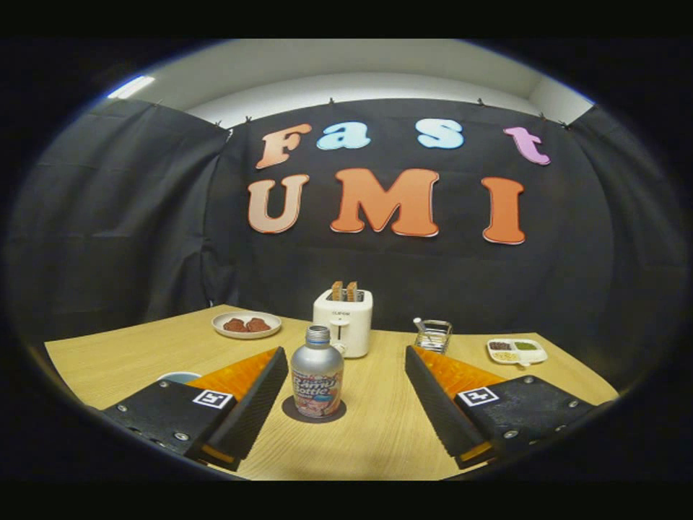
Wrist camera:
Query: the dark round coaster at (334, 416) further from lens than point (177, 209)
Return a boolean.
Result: false
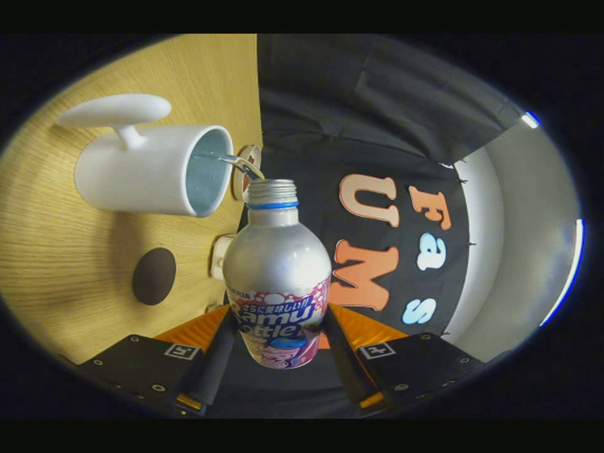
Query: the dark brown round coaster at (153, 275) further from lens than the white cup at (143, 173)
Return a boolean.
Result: true
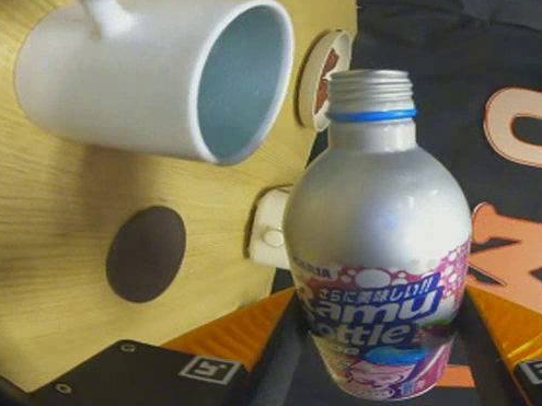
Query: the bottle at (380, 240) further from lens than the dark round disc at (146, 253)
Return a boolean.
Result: false
